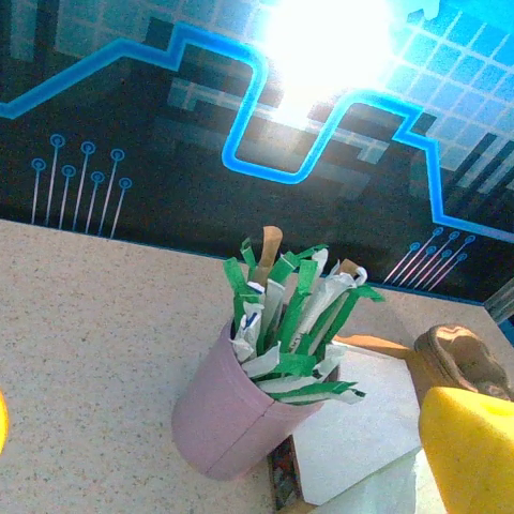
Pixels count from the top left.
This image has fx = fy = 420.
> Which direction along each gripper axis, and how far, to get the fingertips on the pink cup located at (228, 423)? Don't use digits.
right by fifteen millimetres / down by two hundred seven millimetres / forward by one hundred seventy-seven millimetres
